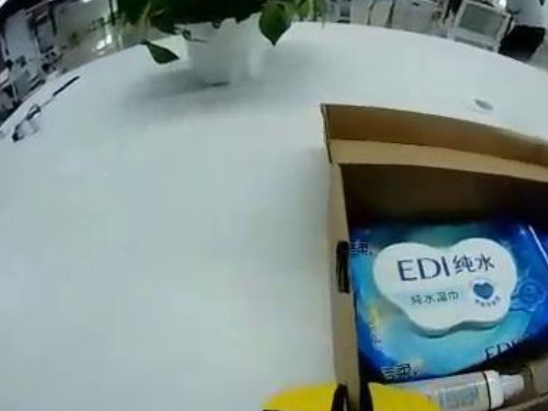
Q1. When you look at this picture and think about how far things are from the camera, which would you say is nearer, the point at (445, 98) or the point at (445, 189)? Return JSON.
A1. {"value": "point at (445, 189)"}

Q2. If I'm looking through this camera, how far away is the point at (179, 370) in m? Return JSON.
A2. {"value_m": 0.192}

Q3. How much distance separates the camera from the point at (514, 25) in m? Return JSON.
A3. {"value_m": 1.521}

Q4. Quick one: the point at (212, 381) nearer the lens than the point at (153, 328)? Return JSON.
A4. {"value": true}

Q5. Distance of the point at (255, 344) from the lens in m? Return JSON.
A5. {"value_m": 0.201}

